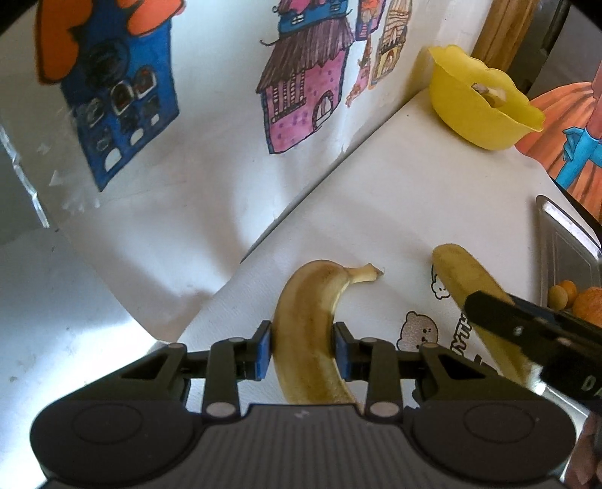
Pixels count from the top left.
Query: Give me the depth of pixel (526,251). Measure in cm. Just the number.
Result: 25.7
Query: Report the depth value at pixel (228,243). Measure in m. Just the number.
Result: 0.143
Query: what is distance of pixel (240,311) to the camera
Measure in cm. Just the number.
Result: 17.9
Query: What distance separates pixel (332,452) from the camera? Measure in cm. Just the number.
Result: 4.6
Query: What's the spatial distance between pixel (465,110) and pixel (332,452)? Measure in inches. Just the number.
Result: 16.2
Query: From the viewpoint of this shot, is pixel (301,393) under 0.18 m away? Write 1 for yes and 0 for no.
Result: 1
